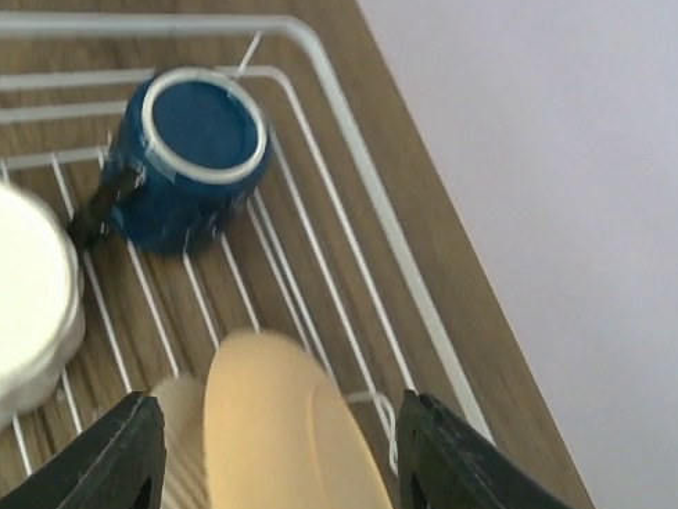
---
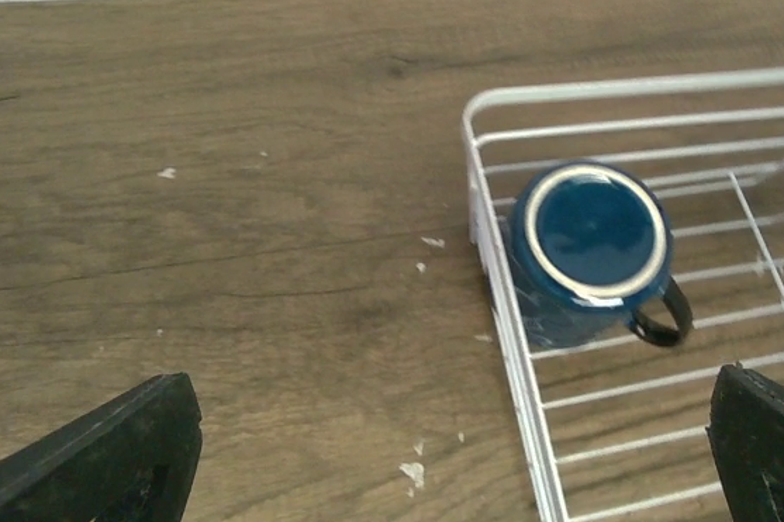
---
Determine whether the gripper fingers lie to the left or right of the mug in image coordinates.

Left.

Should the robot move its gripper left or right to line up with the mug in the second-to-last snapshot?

Left.

